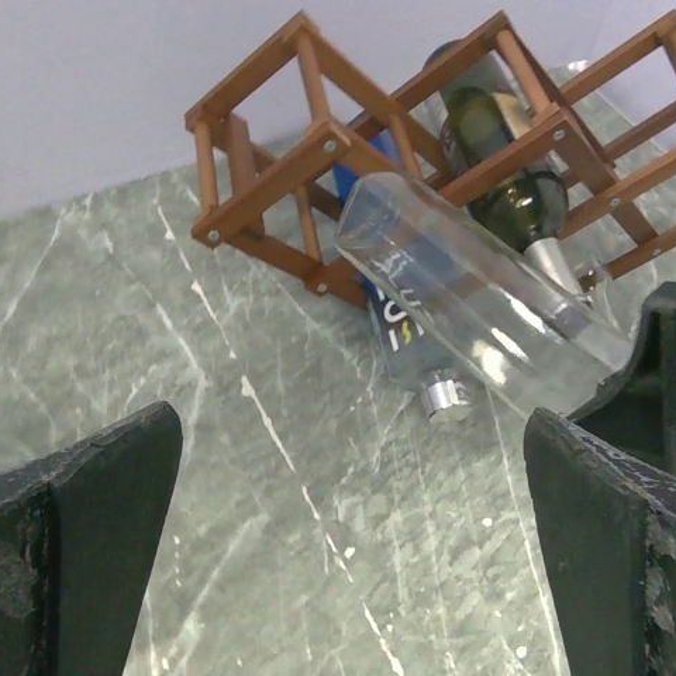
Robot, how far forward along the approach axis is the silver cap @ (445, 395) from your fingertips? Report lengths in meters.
0.172m
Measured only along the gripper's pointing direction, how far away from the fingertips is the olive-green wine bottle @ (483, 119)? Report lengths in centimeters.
36.2cm
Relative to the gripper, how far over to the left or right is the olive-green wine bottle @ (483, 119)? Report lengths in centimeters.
right 8.8cm
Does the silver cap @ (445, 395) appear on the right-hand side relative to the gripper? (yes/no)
yes
